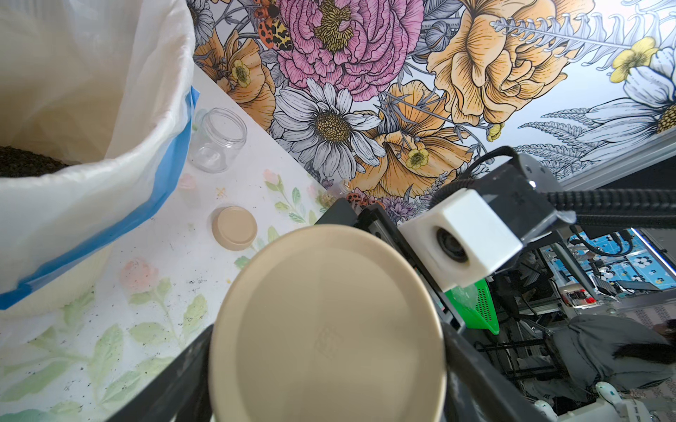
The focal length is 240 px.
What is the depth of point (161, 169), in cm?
19.5
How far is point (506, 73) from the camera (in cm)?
51.6
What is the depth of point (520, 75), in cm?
51.1
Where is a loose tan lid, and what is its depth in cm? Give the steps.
Pixel: (234, 228)
Edges: (211, 228), (257, 228)
Apparent size = 257 - 211 = 46 px
True size ≈ 8.5 cm
Distance = focal length · true size / apparent size = 240 · 8.5 / 46 = 44.3 cm
